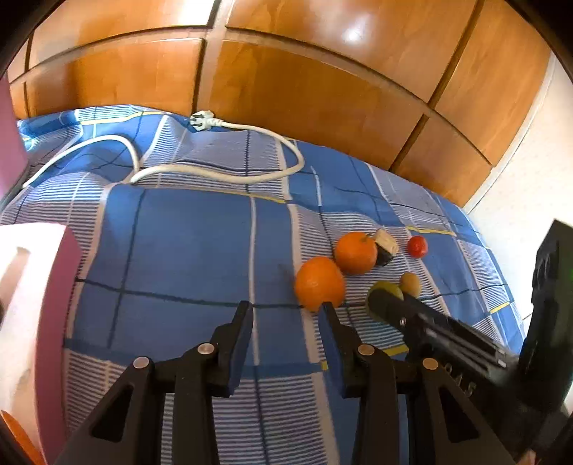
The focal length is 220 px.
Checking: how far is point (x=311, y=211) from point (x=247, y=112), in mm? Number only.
194

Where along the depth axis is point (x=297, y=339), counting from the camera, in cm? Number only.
14.1

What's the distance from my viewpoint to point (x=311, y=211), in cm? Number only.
22.4

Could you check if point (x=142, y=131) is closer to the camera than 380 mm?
Yes

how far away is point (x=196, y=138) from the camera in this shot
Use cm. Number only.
24.4

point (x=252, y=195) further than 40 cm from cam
No

